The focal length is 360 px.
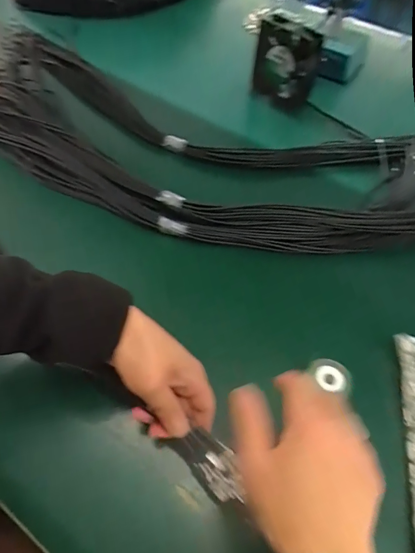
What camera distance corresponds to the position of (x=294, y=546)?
0.654ft

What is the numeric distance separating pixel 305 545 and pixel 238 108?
3.653 feet

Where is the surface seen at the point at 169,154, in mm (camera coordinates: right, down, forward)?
(-62, -197, 583)

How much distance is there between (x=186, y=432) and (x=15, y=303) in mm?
176

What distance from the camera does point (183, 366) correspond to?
0.31m

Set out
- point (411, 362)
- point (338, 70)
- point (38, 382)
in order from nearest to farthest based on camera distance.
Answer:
point (411, 362)
point (38, 382)
point (338, 70)

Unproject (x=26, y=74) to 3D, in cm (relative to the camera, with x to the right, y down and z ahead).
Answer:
(-33.1, -36.9, 66.2)

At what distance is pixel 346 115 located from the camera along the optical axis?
88.0 cm

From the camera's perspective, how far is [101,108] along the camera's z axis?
2.054 ft

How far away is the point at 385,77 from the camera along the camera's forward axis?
0.82 meters

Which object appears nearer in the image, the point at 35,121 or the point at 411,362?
the point at 411,362

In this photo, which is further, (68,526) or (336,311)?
(336,311)

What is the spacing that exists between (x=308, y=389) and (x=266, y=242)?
257mm

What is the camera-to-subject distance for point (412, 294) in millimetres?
1048

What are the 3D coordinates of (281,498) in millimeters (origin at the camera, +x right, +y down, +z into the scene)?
(45, 133, 215)

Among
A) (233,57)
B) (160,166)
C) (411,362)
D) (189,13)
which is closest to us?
(411,362)

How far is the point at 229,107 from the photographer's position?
1.08 metres

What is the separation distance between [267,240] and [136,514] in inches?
14.49

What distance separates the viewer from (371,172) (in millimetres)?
580

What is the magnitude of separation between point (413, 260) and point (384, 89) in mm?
479

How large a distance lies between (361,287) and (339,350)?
0.21 meters

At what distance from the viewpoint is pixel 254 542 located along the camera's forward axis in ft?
1.23
